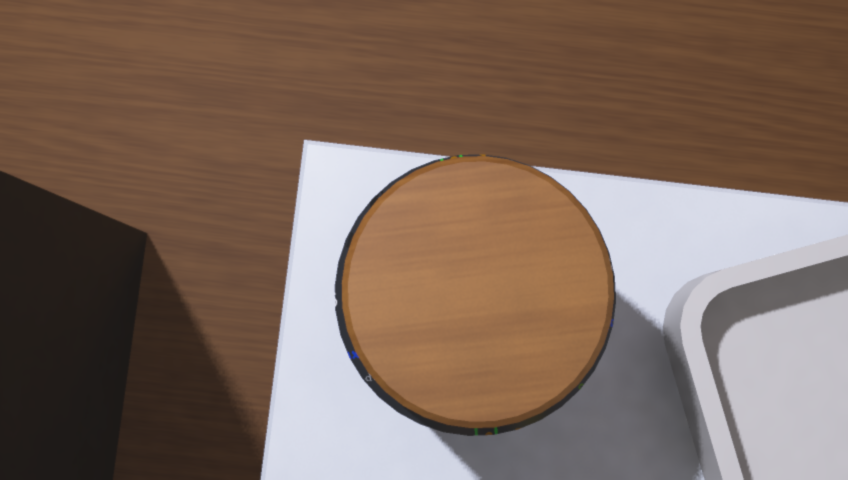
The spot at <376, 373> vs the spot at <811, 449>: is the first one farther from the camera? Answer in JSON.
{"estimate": false}
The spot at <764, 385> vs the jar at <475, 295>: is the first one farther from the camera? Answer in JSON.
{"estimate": true}
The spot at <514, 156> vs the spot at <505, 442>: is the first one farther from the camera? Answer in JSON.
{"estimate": true}
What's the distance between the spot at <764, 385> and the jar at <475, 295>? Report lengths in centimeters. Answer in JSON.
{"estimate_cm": 18.0}
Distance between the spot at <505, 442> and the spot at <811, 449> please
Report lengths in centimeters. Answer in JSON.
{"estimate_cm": 12.3}
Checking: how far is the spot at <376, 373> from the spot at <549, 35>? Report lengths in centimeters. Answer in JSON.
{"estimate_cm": 99.2}
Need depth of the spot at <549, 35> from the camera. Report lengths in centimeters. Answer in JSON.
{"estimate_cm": 129.5}
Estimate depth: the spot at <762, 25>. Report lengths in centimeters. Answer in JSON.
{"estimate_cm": 129.6}
